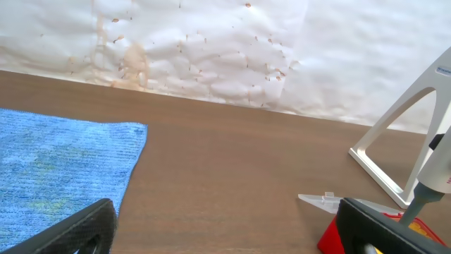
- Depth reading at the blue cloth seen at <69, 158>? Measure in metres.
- It's 0.34 meters away.
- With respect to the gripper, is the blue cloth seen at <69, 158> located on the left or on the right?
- Left, as far as I can tell.
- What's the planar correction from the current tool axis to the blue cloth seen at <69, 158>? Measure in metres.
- It's 0.24 meters to the left and 0.12 meters down.
